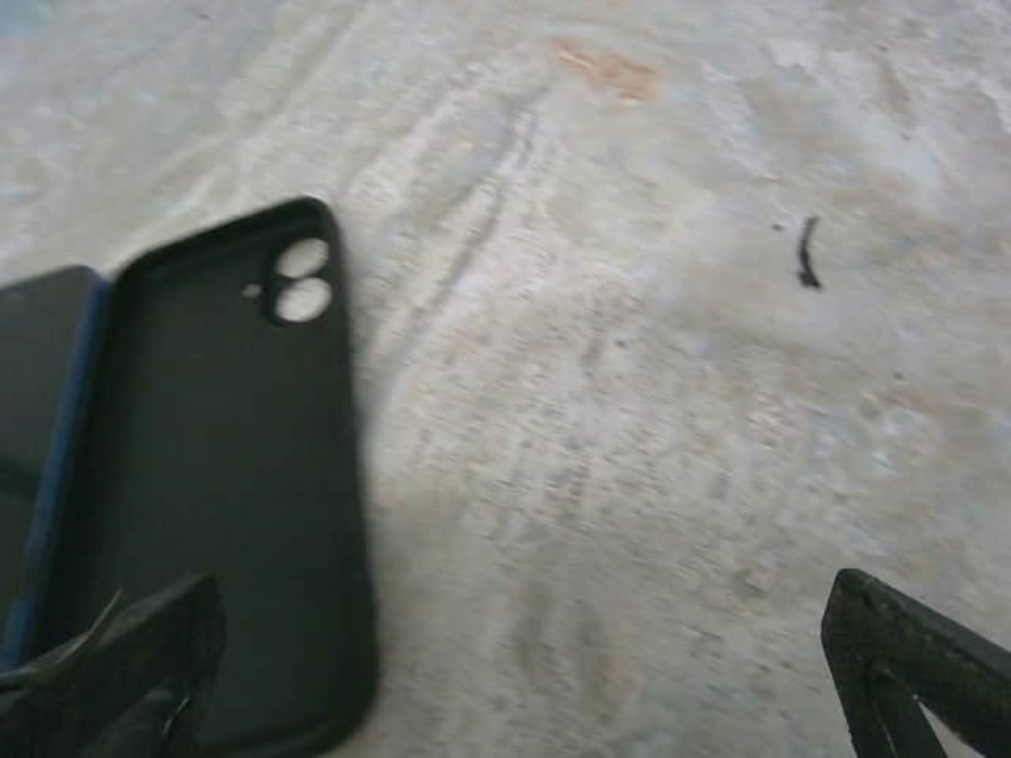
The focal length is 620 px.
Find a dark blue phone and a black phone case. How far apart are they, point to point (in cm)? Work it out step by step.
Dark blue phone: pixel (40, 411), depth ≈ 16.1 cm
Black phone case: pixel (221, 490), depth ≈ 14.9 cm
Gap in the image plane ≈ 5.7 cm
Depth gap = 16.1 - 14.9 = 1.2 cm
Total distance = √(gap in the image plane² + depth gap²) = √(5.7² + 1.2²) = 5.8 cm
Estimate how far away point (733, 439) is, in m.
0.134
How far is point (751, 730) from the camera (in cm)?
10.5
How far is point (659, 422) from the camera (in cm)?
14.0
